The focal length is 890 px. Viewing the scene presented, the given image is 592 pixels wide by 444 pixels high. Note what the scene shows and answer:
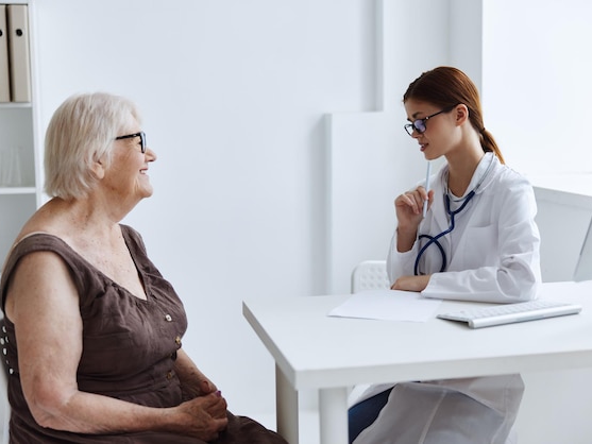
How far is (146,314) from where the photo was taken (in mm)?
1963

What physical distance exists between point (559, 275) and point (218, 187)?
139cm

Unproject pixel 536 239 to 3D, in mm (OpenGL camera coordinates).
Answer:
(577, -42, -2153)

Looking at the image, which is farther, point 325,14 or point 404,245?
point 325,14

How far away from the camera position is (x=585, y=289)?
2283mm

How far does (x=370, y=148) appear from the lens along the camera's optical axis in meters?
3.75

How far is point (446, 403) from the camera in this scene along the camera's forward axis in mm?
2076

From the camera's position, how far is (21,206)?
3.47 m

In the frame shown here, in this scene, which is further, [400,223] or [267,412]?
[267,412]

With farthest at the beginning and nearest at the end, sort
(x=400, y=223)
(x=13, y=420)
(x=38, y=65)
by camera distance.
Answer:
(x=38, y=65) > (x=400, y=223) > (x=13, y=420)

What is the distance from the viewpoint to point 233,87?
363 centimetres

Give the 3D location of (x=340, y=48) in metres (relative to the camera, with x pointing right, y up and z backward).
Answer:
(0.19, 0.73, -3.74)

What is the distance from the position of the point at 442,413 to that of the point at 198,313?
71.1 inches

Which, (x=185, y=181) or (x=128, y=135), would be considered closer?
(x=128, y=135)

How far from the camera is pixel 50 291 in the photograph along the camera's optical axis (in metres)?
1.73

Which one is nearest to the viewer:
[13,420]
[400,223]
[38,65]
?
[13,420]

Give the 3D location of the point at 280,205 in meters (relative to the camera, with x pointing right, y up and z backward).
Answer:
(-0.07, 0.07, -3.73)

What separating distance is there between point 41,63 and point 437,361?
7.74 ft

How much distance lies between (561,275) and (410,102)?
1.11 meters

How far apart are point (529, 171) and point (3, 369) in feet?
7.79

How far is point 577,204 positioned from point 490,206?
2.84 ft

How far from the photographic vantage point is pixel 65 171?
6.34ft

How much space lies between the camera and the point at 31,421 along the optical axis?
1811mm
